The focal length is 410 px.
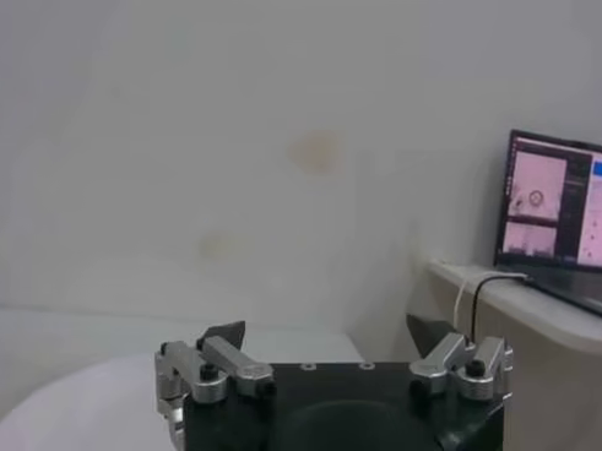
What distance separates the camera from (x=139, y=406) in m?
0.44

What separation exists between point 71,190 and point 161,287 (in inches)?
8.27

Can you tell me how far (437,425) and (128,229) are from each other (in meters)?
0.64

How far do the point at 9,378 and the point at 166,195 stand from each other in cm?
32.7

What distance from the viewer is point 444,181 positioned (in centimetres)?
75.4

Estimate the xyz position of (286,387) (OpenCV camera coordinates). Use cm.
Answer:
(-0.6, 6.2, 15.2)

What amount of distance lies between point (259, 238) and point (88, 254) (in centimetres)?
27.9

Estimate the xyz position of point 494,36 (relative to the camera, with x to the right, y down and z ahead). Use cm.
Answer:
(35.4, -34.6, 73.1)

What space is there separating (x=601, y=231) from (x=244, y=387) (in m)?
0.87

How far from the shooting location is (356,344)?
769 millimetres

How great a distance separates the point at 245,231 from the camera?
2.303 ft

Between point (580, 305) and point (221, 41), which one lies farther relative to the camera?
point (221, 41)

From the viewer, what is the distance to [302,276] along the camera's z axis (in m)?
0.73

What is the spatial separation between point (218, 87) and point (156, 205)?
0.22 metres

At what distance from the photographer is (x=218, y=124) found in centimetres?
67.1

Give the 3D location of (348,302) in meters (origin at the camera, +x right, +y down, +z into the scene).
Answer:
(0.090, 0.144, 0.755)

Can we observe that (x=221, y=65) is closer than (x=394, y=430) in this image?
No

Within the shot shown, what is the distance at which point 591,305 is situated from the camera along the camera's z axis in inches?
20.69

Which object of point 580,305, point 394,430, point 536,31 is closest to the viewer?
point 394,430

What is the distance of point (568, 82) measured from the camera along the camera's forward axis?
2.526 feet

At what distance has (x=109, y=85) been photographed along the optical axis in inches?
25.19

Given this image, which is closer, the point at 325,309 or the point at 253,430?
the point at 253,430

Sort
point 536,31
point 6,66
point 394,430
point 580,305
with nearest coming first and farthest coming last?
1. point 394,430
2. point 580,305
3. point 6,66
4. point 536,31
